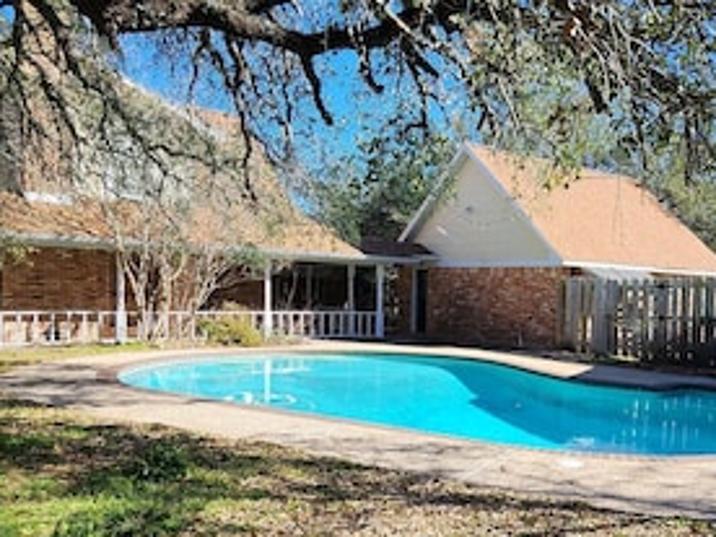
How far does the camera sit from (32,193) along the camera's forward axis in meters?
20.4

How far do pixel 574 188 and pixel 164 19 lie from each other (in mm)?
18818

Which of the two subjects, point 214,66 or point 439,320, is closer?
point 214,66

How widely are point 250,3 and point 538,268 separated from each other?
1489 centimetres

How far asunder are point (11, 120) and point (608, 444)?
41.6 ft

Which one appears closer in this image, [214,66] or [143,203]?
[214,66]

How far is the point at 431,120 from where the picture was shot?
856 centimetres

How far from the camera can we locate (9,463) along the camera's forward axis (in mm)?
6813

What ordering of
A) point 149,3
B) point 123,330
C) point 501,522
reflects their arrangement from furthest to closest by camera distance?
1. point 123,330
2. point 149,3
3. point 501,522

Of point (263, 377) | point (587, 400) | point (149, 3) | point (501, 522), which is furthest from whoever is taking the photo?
point (263, 377)

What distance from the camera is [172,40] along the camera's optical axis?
1010 centimetres

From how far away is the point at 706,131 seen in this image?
5666mm

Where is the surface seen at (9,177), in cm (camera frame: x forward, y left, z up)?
(1761, 700, 179)

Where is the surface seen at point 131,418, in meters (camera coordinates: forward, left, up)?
(9.82, 2.69, -1.89)

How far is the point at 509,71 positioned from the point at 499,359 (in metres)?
11.9

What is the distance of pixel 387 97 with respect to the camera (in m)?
8.84

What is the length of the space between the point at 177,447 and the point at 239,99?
12.8 feet

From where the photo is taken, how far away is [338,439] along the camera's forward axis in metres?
8.58

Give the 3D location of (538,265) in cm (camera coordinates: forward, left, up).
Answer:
(2071, -520, 8)

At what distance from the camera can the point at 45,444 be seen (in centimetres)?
773

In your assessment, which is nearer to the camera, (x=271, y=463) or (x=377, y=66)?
(x=271, y=463)

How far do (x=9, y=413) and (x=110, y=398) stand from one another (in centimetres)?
208

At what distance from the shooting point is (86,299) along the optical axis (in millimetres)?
22622
